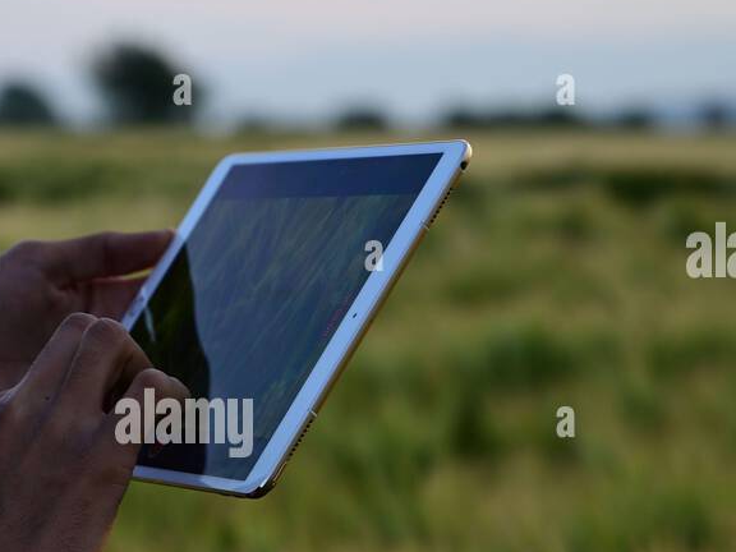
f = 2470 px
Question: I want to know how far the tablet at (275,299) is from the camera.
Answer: 49.7in

